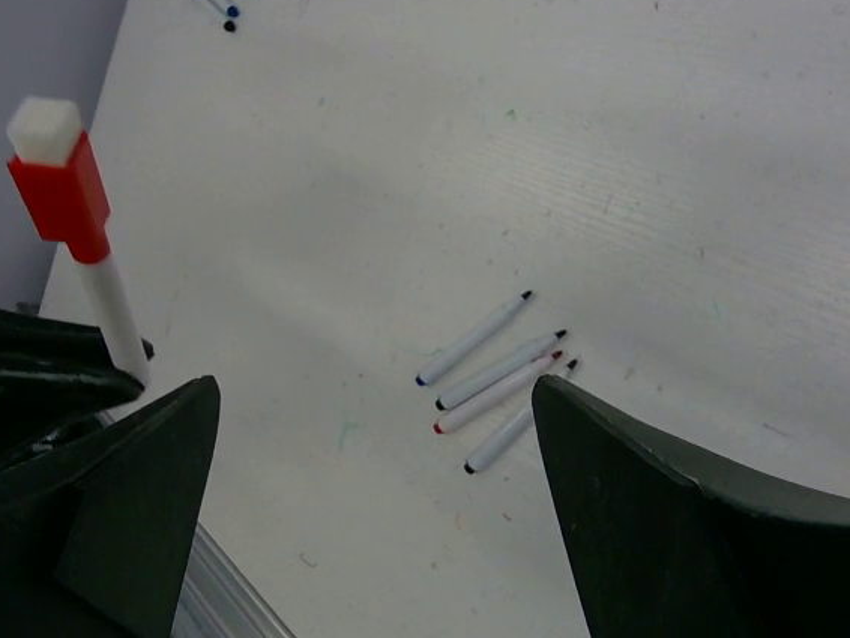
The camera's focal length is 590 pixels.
### Relative to my gripper, is the white pen at (x=505, y=314) on the left or the right?
A: right
B: left
A

### How far forward is the white pen at (x=505, y=314), measured from the fingertips along where the gripper points?
A: 2.2 inches
B: 4.6 inches
B

